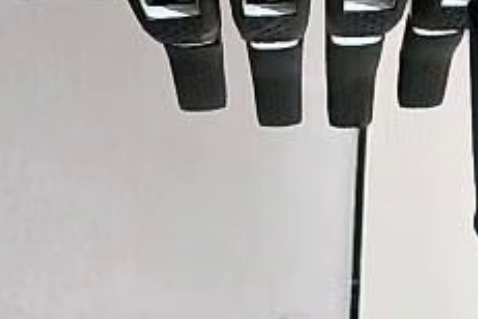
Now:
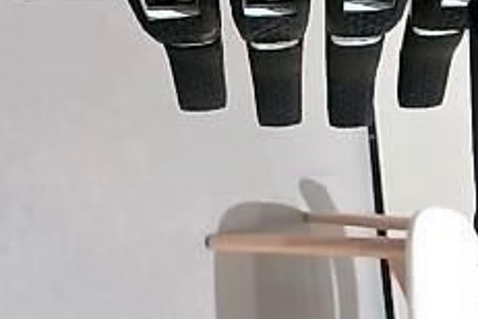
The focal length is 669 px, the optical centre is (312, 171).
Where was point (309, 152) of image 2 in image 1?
[290, 291]
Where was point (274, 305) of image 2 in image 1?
out of view
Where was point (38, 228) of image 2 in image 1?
out of view
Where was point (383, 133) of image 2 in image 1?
[366, 282]
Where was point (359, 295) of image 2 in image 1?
out of view
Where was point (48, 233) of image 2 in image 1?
out of view
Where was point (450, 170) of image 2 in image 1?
out of view
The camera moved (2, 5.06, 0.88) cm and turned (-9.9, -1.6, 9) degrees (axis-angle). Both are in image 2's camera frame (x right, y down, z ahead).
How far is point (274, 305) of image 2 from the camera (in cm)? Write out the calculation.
Same point in image 1: out of view, so can't triangulate
Depth by eye ≈ 120.2 cm
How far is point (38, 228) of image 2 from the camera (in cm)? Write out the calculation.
Same point in image 1: out of view, so can't triangulate
Depth by eye ≈ 77.2 cm
